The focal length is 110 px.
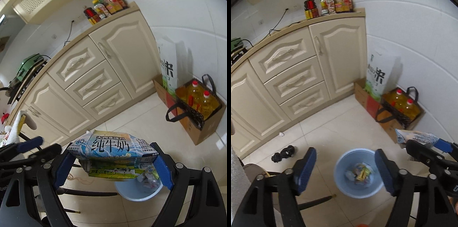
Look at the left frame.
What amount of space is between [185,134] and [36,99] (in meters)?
1.19

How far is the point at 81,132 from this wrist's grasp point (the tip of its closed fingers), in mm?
1070

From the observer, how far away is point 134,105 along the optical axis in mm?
1024

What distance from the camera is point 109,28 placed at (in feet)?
1.76

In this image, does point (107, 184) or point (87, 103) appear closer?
point (107, 184)

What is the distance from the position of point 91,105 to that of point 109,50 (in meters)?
0.49

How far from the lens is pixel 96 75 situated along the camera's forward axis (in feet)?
2.49

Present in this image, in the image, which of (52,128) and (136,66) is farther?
(52,128)

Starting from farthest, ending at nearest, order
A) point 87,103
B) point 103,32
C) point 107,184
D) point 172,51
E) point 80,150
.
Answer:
point 87,103
point 107,184
point 103,32
point 172,51
point 80,150

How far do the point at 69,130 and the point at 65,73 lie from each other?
614 mm

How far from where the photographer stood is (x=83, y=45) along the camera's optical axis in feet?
1.93

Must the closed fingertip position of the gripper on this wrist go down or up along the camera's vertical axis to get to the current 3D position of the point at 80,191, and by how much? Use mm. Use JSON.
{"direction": "down", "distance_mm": 330}

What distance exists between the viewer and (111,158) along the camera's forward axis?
0.274 feet

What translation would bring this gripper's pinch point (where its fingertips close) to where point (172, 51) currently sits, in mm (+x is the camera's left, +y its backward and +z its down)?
(-281, -263, -330)

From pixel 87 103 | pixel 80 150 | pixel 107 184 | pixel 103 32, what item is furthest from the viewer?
pixel 87 103

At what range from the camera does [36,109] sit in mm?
806

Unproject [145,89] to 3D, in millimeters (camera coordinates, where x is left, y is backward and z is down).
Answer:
(-288, -922, -219)

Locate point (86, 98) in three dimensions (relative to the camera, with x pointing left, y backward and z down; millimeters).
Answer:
(223, -870, -123)

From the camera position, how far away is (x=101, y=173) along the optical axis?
3.57 inches

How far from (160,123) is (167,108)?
0.15 m

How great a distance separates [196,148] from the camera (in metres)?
0.51

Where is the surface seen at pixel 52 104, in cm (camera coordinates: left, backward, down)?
(52.7, -82.5, -8.0)

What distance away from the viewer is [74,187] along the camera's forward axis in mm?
768

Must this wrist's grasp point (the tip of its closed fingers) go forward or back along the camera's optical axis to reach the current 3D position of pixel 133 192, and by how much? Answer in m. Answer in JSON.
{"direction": "forward", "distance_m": 0.305}

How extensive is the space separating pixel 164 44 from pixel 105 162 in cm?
56.2

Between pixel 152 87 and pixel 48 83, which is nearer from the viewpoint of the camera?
pixel 48 83

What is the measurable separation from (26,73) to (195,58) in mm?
1206
